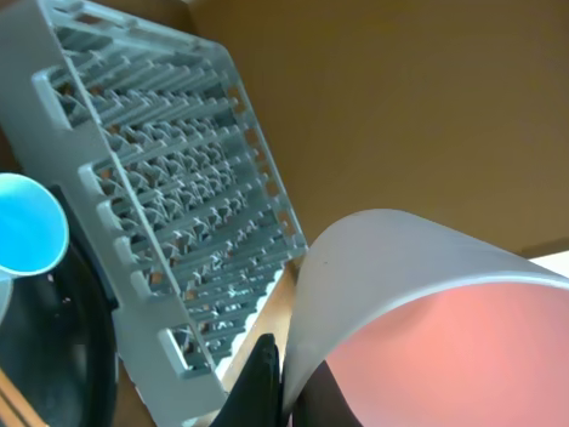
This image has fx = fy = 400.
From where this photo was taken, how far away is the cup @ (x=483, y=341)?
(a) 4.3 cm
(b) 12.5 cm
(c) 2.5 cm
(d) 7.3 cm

(b)

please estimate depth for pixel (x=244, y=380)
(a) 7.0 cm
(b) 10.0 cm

(a)

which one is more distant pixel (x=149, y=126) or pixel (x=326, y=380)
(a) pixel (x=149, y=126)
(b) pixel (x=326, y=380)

(a)

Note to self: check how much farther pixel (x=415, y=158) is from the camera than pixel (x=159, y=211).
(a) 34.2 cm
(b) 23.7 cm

(a)

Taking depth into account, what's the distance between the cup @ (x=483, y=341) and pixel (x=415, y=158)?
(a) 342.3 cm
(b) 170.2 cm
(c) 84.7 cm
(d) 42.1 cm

(c)

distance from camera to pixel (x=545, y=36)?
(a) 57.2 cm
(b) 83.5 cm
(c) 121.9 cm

(b)

